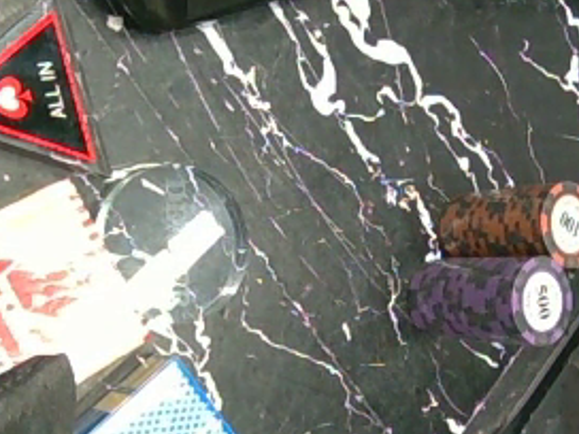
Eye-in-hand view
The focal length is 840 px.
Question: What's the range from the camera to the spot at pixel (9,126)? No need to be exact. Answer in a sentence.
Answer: It's 30 cm away.

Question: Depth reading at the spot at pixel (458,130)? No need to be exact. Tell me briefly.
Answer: Looks like 43 cm.

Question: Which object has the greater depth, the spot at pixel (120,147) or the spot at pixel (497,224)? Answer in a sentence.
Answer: The spot at pixel (497,224) is the farther one.

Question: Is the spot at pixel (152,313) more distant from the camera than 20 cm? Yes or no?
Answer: yes

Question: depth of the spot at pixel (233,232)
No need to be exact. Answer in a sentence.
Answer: The spot at pixel (233,232) sits about 35 cm away.

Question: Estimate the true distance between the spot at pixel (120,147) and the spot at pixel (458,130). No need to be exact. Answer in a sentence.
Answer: The distance is about 19 cm.

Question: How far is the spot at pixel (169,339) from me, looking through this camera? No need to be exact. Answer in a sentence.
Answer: The camera is 33 cm from the spot at pixel (169,339).

